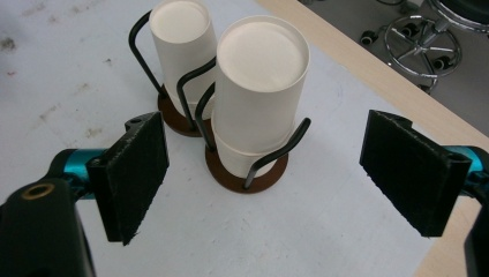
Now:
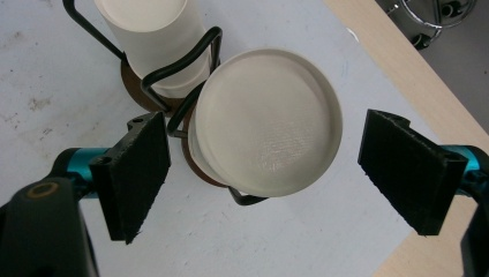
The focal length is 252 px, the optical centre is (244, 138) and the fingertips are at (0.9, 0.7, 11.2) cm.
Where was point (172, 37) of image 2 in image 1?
[198, 50]
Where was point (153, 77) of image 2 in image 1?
[184, 79]
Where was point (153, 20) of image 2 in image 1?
[186, 35]
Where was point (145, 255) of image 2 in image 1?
[172, 264]
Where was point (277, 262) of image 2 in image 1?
[302, 271]
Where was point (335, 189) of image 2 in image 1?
[348, 194]
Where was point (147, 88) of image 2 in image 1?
[179, 89]
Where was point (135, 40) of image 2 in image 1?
[172, 52]
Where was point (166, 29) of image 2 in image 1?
[194, 42]
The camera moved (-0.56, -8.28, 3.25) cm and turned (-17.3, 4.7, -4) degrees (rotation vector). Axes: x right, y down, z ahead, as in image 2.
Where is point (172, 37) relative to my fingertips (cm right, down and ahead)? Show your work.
In image 1: (198, 50)
Lens distortion: small
With the camera's turn undone = (198, 50) rotated by (17.3, -4.7, 4) degrees = (176, -57)
Shift in y = -57 − 37 = -94 px
Pixels from centre = -57 − 138 = -195 px
Depth = (focal length × move down − pixels from centre × move ahead) / shift = (252 × (-8.28) − (-195) × 3.25) / (-94) = (-2086.56 − (-633.75)) / (-94) = -1452.81 / (-94) = 15.5 cm
Right of the camera = (x − centre x) × depth / focal length = (172 − 244) × 15.5 / 252 = -4.4 cm
Down from the camera = (y − centre y) × depth / focal length = (37 − 138) × 15.5 / 252 = -6.2 cm
From the fingertips = (right, down, depth) − fingertips = (-4.4, -6.2, 15.5) − (0.9, 0.7, 11.2) = (-5.3, -6.9, 4.3) cm
Would the fingertips close on that exact spot? no
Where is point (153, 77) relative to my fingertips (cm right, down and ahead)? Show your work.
In image 1: (184, 79)
Lens distortion: small
With the camera's turn undone = (184, 79) rotated by (17.3, -4.7, 4) degrees = (160, -19)
Shift in y = -19 − 77 = -96 px
Pixels from centre = -19 − 138 = -157 px
Depth = (focal length × move down − pixels from centre × move ahead) / shift = (252 × (-8.28) − (-157) × 3.25) / (-96) = (-2086.56 − (-510.25)) / (-96) = -1576.31 / (-96) = 16.4 cm
Right of the camera = (x − centre x) × depth / focal length = (153 − 244) × 16.4 / 252 = -5.9 cm
Down from the camera = (y − centre y) × depth / focal length = (77 − 138) × 16.4 / 252 = -4.0 cm
From the fingertips = (right, down, depth) − fingertips = (-5.9, -4.0, 16.4) − (0.9, 0.7, 11.2) = (-6.8, -4.7, 5.2) cm
Would the fingertips close on that exact spot? no
